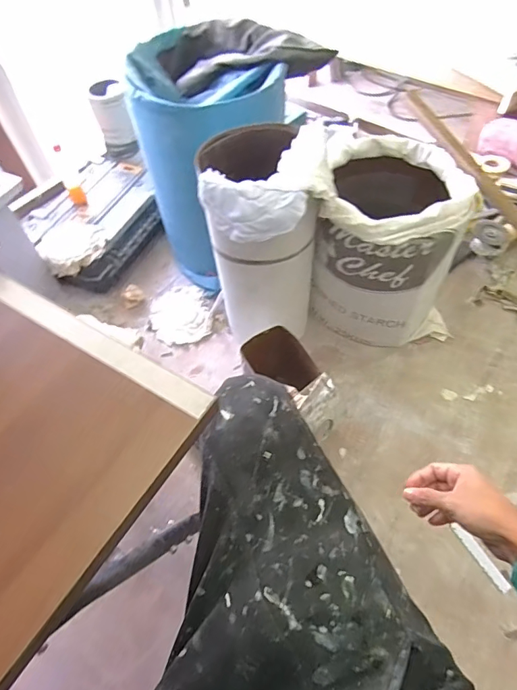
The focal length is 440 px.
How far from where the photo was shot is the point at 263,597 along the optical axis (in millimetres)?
428

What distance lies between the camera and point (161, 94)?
0.984 meters

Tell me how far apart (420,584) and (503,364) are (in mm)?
540

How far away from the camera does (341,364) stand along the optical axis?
42.40 inches

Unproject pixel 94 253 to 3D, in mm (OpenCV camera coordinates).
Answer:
(-429, -239, 1146)

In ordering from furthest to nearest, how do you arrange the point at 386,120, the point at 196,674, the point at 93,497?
the point at 386,120 > the point at 196,674 > the point at 93,497

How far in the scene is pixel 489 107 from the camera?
156.7 cm

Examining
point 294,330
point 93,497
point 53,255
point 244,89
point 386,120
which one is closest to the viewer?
point 93,497

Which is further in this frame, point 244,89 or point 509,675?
point 244,89

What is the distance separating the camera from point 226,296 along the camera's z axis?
106.2cm

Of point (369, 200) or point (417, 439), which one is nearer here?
point (417, 439)

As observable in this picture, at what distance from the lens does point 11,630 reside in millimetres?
295

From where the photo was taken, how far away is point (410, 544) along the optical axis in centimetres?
86.8

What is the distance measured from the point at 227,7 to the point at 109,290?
1.487 metres

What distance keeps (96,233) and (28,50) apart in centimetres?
93.1

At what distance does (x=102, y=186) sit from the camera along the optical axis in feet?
4.229

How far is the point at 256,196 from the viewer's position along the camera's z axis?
70.9cm

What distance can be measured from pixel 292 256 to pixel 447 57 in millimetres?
1786

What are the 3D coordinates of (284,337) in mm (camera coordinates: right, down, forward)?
(51, -15, 868)

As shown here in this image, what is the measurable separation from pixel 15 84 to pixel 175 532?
1695mm

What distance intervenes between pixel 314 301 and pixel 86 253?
0.602 metres

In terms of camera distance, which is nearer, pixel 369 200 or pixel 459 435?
pixel 459 435

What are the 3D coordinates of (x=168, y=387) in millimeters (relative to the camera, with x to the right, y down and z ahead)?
(-83, 39, 403)
